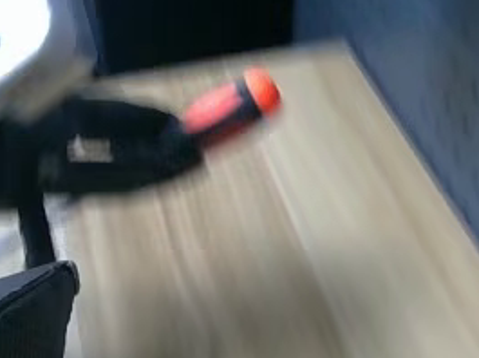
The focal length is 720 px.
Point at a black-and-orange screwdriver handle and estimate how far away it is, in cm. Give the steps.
Pixel: (223, 113)
Edge pixels: (190, 135), (271, 81)
Span in the image = sqrt((271 - 190)**2 + (135 - 81)**2) = 97 px
Real span ~ 4.4 cm
Depth = focal length * real span / span in the image = 720 * 4.4 / 97 = 32.7 cm
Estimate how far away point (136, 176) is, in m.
0.308
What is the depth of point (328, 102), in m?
0.519
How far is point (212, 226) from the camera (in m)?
0.431
